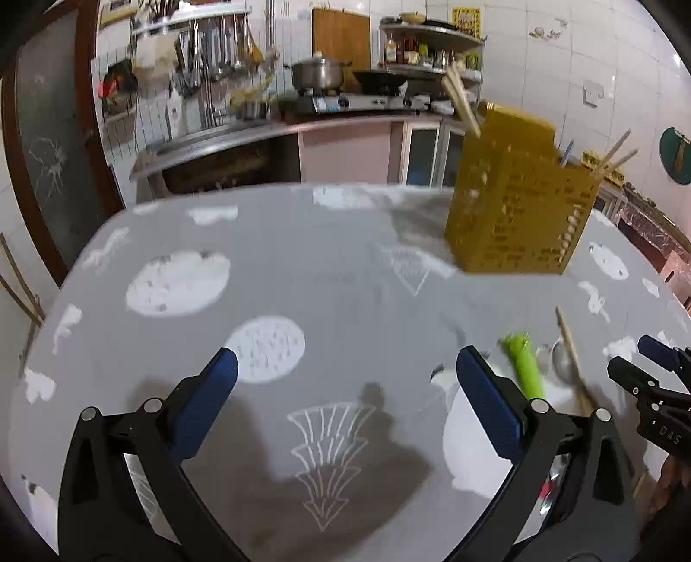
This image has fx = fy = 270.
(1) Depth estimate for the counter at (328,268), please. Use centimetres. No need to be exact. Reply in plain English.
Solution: I'd estimate 24 cm.
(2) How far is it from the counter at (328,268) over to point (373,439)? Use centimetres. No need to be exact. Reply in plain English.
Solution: Approximately 15 cm.
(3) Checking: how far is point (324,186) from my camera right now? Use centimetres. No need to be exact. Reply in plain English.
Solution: Maybe 36 cm.
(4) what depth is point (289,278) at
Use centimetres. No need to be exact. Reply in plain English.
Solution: Roughly 23 cm.
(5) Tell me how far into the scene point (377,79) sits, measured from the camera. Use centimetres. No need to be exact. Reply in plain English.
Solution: It's 112 cm away.
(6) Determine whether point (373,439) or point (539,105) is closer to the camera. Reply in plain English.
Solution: Point (373,439) sits closer.
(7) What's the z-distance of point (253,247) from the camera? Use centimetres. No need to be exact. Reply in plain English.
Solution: I'd estimate 27 cm.
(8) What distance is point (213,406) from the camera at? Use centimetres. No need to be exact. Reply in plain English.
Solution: Somewhere near 8 cm.
